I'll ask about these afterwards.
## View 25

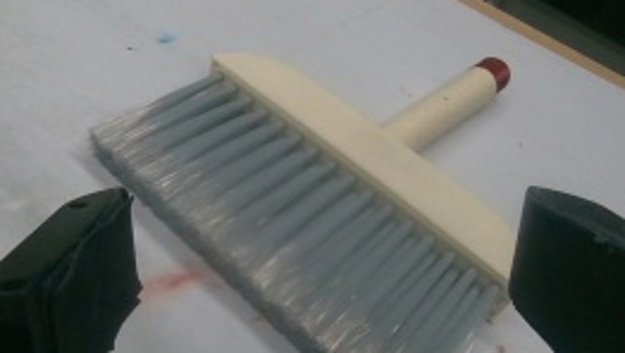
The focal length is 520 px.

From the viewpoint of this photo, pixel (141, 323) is 15.4 cm away.
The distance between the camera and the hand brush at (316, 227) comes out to 18.7 cm.
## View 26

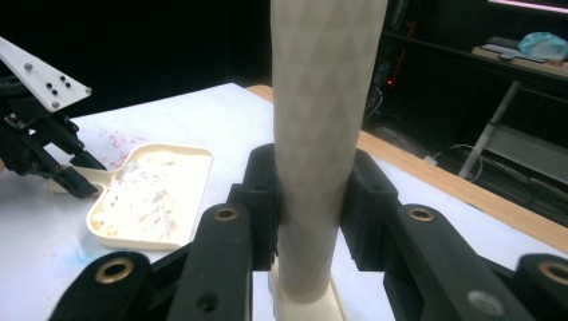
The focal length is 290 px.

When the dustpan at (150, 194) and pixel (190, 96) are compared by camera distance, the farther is pixel (190, 96).
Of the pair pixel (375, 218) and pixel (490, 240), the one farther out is pixel (490, 240).
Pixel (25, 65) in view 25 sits 22.0 cm from the camera.
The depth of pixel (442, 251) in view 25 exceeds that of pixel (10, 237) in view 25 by 3.7 cm.
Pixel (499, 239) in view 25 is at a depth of 20.1 cm.
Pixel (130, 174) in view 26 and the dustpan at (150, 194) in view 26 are 5.3 cm apart.
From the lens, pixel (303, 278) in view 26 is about 11.7 cm away.
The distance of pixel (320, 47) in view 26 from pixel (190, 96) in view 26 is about 59.7 cm.
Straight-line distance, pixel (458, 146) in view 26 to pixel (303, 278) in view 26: 180.9 cm.
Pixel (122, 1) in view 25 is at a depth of 28.4 cm.
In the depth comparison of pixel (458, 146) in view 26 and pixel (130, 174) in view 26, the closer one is pixel (130, 174) in view 26.
